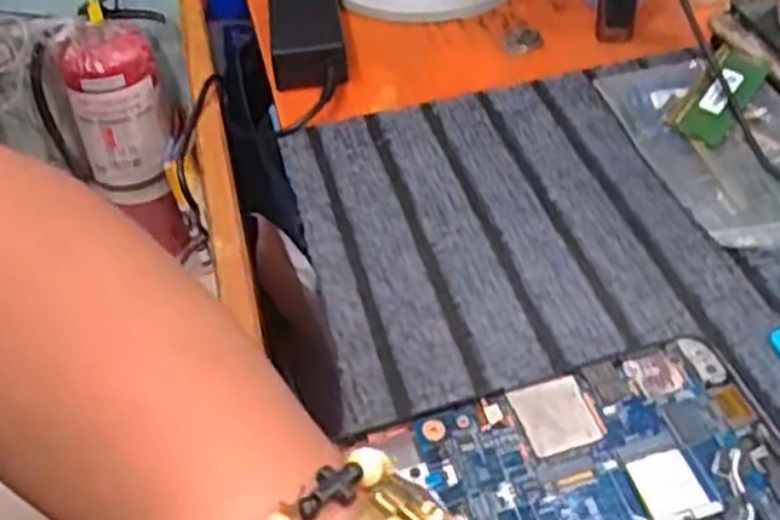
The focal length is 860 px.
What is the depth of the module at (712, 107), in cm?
46.7
